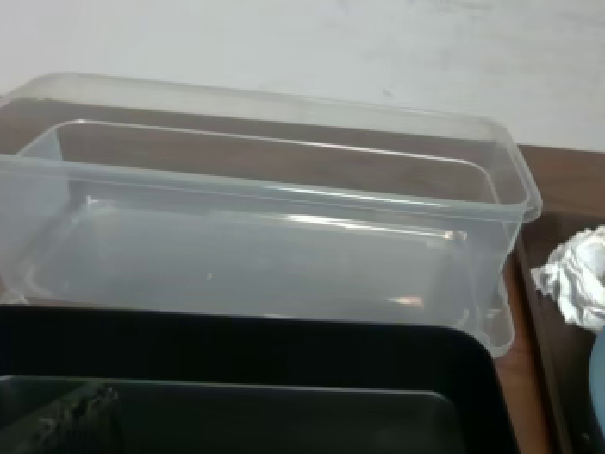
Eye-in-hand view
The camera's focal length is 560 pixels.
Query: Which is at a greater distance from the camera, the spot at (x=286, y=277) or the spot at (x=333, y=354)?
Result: The spot at (x=286, y=277) lies farther out.
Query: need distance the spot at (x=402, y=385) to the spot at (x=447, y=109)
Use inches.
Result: Straight line: 14.8 inches.
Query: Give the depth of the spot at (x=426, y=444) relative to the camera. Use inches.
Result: Around 10.9 inches.
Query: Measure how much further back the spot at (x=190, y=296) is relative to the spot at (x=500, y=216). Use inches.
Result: My estimate is 2.9 inches.
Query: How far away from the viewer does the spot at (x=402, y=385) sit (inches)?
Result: Approximately 11.8 inches.
